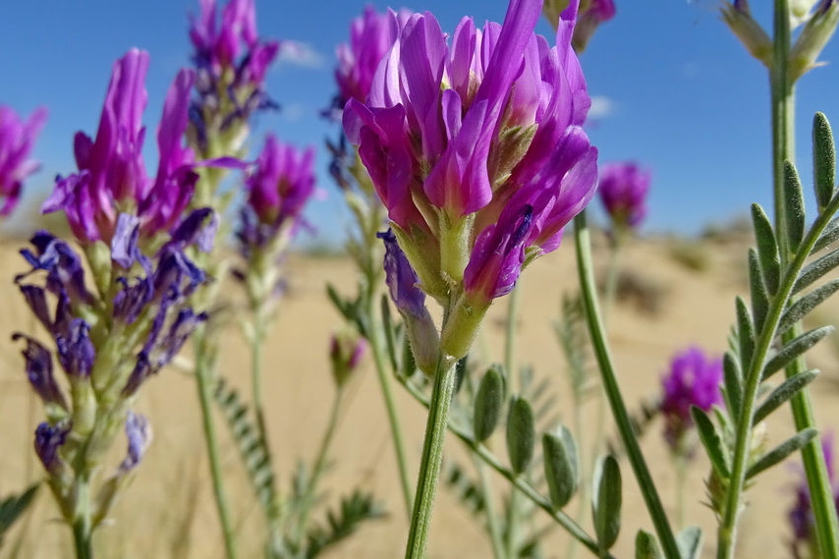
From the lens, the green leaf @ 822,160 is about 10.7 cm away.
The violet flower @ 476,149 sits 9.3 cm from the camera.
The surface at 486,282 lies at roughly 9.4 cm from the camera.
